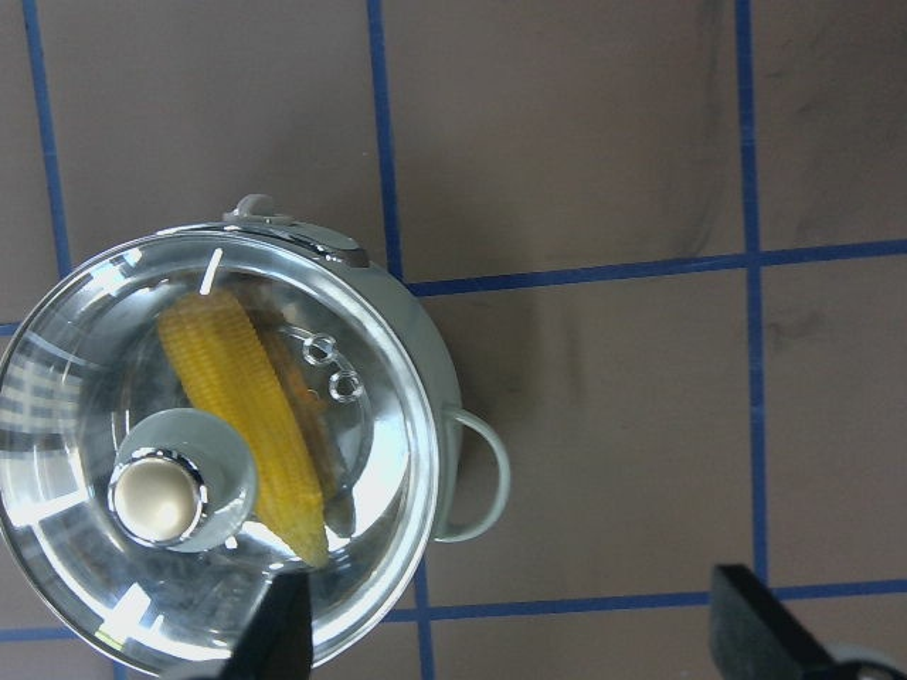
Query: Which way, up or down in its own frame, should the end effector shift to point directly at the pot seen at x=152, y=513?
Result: Down.
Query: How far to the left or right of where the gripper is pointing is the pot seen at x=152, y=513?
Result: 14.5 cm left.
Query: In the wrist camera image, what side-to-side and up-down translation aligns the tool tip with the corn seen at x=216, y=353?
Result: 15.2 cm left, 3.0 cm up.
